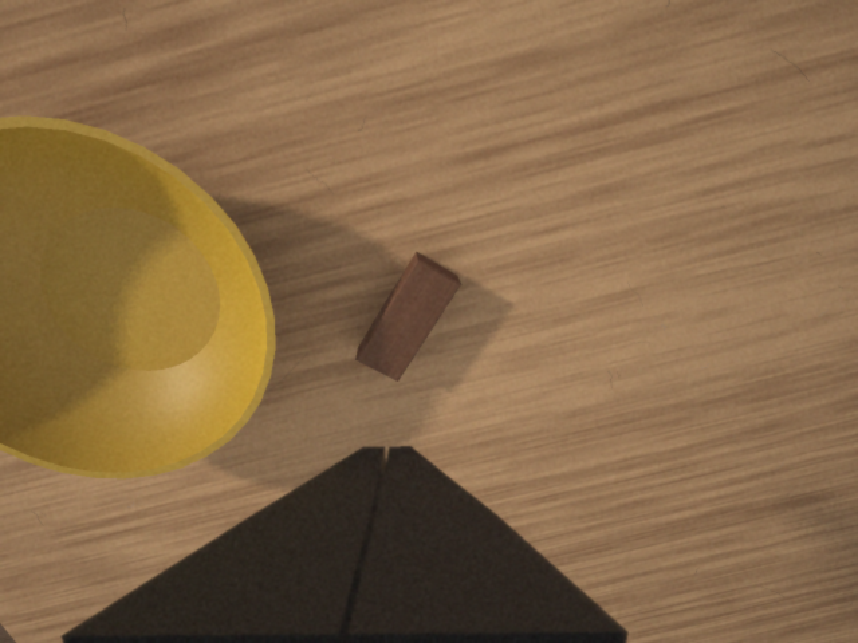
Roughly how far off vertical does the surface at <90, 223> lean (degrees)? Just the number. 90
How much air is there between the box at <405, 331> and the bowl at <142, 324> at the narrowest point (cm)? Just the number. 3.5
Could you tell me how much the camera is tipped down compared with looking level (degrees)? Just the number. 69
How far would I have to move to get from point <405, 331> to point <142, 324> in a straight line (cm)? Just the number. 11.0
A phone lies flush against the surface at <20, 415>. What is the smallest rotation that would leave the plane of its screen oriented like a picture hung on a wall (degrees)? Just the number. 30
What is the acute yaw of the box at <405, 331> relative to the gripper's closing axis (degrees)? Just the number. 58
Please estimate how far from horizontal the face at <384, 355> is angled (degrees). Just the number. 0
